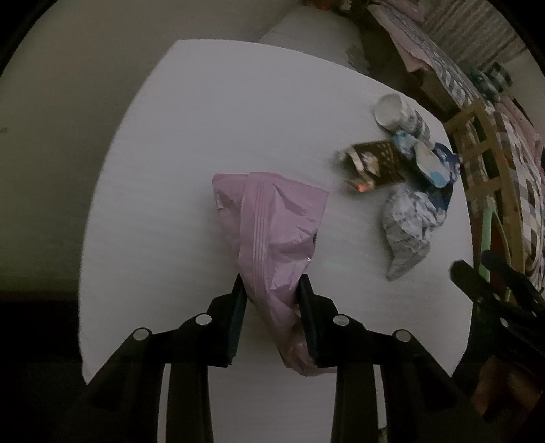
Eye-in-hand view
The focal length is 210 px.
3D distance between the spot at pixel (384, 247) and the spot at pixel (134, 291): 9.1 in
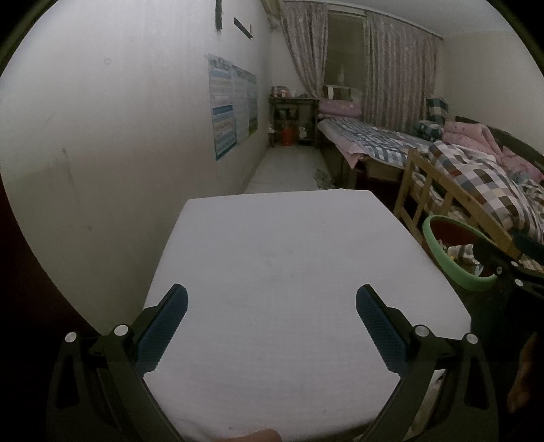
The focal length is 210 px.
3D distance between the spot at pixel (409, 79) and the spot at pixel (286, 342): 150.3 in
